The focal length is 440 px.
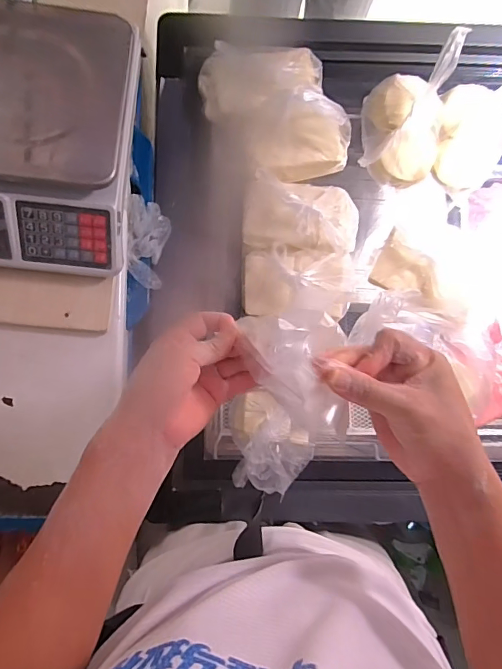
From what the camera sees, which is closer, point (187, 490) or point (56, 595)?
point (56, 595)

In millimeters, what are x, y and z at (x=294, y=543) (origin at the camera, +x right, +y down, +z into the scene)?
(47, 228, 468)

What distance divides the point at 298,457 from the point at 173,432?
1.101ft

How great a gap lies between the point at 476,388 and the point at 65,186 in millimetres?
599

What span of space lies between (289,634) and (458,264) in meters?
0.943

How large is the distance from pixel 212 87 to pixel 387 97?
279 mm

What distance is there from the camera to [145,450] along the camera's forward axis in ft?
1.150

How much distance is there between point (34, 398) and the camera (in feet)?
1.986

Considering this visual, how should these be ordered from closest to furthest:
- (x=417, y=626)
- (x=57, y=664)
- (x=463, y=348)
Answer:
1. (x=57, y=664)
2. (x=417, y=626)
3. (x=463, y=348)

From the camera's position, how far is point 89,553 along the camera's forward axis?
13.24 inches

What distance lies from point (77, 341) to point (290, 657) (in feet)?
1.537

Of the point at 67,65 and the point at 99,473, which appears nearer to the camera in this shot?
the point at 99,473

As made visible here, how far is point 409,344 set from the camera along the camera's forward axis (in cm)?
35.9

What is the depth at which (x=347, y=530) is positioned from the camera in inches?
28.96

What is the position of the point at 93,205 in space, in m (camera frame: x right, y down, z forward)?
(-0.198, -0.162, 0.554)

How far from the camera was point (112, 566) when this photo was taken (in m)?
0.348

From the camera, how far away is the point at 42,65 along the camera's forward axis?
0.543 metres

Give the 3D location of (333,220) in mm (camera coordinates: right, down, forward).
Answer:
(126, -174, 681)

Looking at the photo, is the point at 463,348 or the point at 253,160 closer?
the point at 463,348

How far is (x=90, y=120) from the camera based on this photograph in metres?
0.536

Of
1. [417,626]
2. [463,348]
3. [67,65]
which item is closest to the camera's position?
[417,626]

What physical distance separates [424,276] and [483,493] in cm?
43.3

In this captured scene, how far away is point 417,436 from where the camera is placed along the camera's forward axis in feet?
1.101
